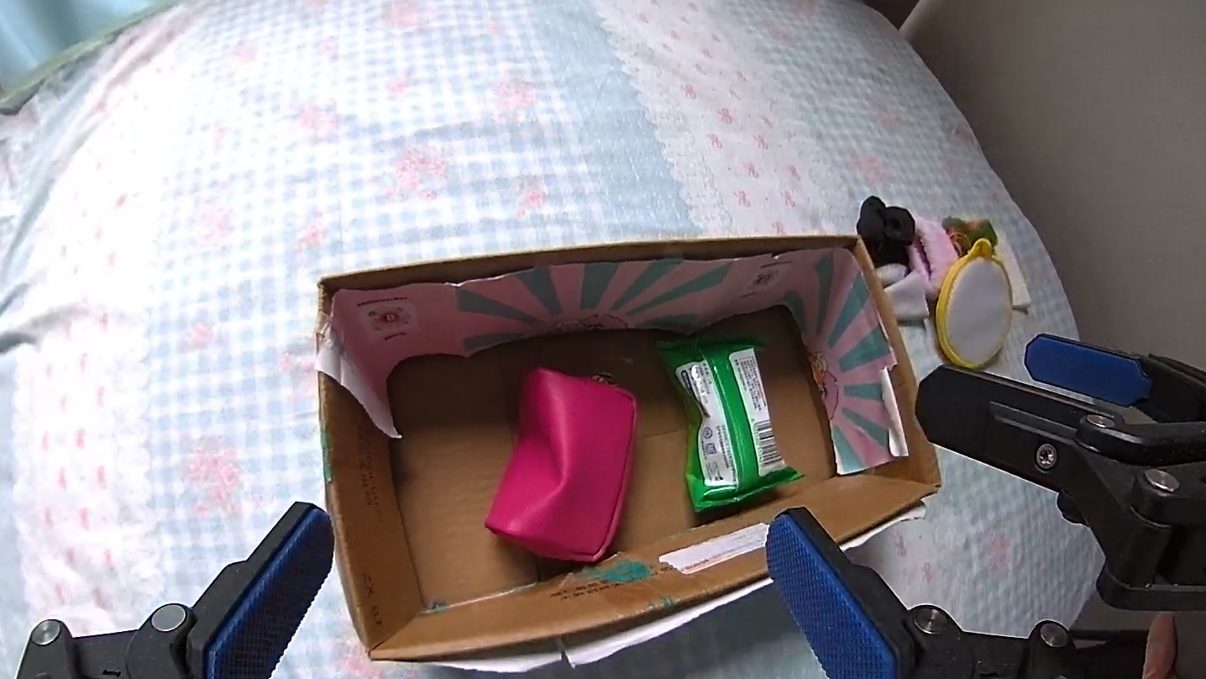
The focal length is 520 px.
In terms of the image's left and right, which way does the cardboard box seen at x=432, y=585 go to reach the green wipes pack?
[a] right
[b] left
a

Is the pink pouch less than 4.8 inches in width?
[a] Yes
[b] No
a

what's the camera-frame offset from the pink pouch seen at x=558, y=502 to the green wipes pack seen at x=736, y=460 (left/right, up/down, forward/back)?
[a] 4.1 inches to the left, 0.5 inches up, 1.3 inches forward
[b] 4.1 inches to the right, 0.5 inches up, 1.3 inches forward
b

Picture-wise, does getting the cardboard box seen at x=432, y=585 to the green wipes pack require moving it down or up?
[a] up
[b] down
a

